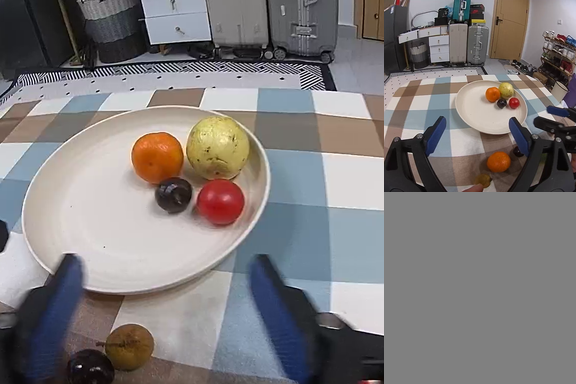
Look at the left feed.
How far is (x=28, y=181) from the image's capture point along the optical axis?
323 mm

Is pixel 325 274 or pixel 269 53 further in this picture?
pixel 269 53

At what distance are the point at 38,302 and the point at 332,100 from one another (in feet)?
1.283

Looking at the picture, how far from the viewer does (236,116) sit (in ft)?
1.177

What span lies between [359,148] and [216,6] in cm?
172.9

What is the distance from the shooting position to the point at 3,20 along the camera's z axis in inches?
72.90

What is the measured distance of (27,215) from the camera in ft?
0.804

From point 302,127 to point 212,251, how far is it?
7.34 inches

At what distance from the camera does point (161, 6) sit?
1704 millimetres

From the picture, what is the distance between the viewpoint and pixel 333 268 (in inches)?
8.15

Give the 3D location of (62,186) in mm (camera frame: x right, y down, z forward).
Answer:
(-130, -5, 293)

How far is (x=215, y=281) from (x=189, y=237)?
43 mm

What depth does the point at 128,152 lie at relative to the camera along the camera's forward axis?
326mm

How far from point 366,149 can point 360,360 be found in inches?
11.07

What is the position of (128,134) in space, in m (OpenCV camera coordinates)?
(-0.072, -0.065, 0.344)

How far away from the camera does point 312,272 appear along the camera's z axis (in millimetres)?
208

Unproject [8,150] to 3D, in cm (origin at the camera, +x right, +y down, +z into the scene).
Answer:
(-25.8, -5.8, 38.2)

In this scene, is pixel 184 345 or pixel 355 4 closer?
pixel 184 345

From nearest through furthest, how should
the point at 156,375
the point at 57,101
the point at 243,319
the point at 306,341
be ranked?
the point at 306,341
the point at 156,375
the point at 243,319
the point at 57,101

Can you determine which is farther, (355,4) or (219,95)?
(355,4)

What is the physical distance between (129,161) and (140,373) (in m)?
0.209

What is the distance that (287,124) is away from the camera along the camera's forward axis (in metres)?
0.334

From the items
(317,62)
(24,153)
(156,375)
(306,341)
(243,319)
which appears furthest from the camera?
(317,62)
